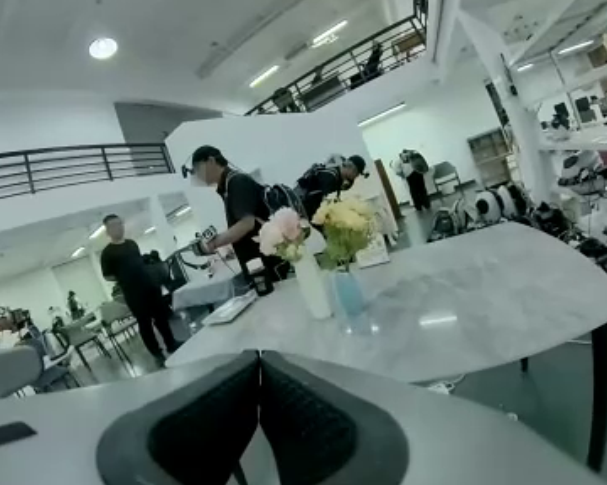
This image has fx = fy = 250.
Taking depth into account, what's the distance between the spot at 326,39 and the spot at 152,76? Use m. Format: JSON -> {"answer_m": 4.84}
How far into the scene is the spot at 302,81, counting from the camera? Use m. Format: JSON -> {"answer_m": 5.44}
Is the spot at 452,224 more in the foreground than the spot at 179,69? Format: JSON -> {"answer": true}
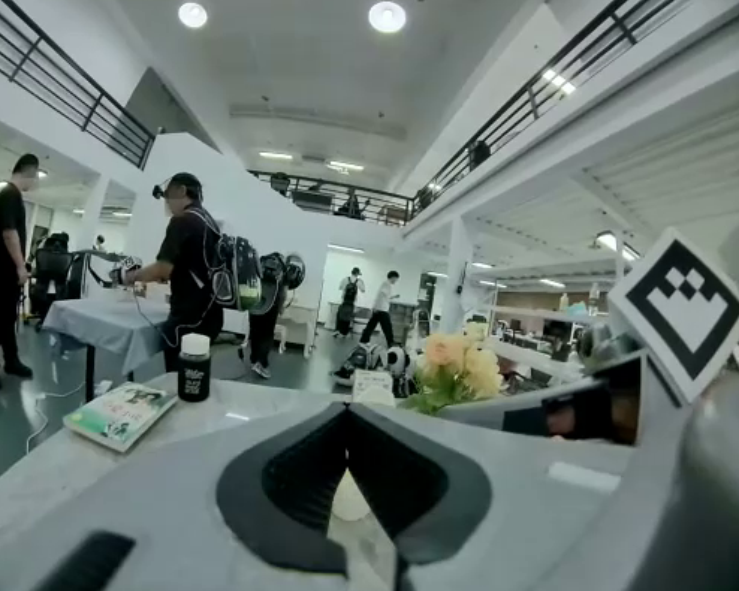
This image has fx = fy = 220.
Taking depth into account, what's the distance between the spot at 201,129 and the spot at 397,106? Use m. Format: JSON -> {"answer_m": 5.10}
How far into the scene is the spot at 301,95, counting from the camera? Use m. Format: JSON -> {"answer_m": 4.28}
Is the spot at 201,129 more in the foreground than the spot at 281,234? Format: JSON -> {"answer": false}
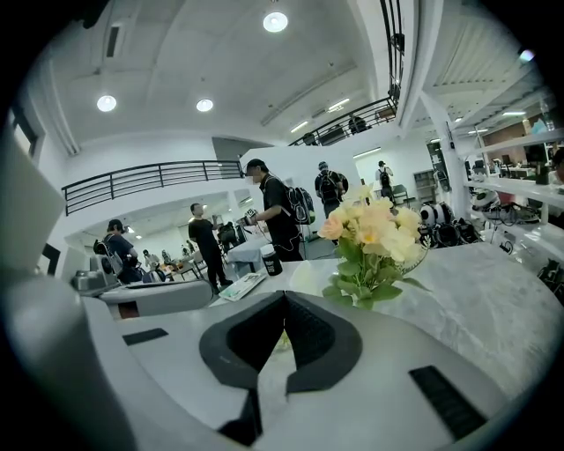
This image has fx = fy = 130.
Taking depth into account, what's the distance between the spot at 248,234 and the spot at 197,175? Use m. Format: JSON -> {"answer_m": 2.64}
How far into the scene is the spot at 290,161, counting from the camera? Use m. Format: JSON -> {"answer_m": 3.64}
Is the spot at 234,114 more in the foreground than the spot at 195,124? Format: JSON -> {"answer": false}
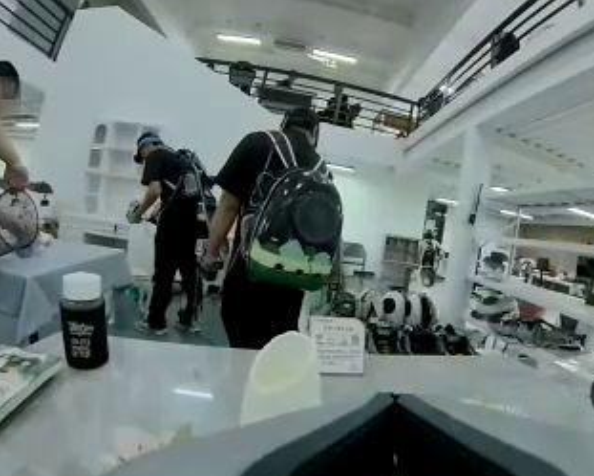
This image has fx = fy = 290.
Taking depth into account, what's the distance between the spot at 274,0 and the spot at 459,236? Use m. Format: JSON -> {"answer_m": 6.16}
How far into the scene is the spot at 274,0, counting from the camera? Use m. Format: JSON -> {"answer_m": 5.40}
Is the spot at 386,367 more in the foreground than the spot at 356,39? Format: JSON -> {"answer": true}
